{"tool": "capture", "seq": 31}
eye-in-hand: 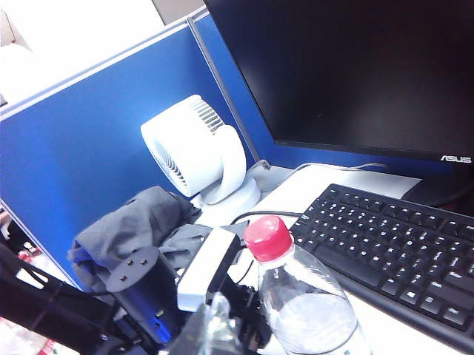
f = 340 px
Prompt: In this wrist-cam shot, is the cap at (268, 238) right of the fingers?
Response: Yes.

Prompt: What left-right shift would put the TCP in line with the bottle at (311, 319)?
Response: Right: 5.8 centimeters.

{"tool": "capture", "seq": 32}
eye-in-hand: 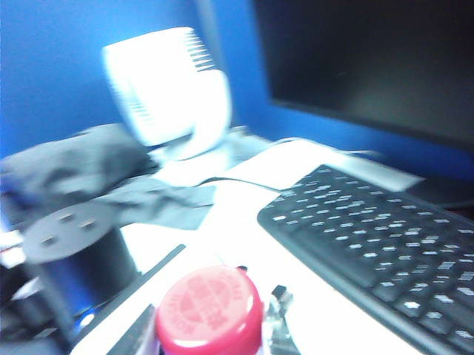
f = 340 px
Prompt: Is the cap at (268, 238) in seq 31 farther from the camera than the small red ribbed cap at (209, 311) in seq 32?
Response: Yes.

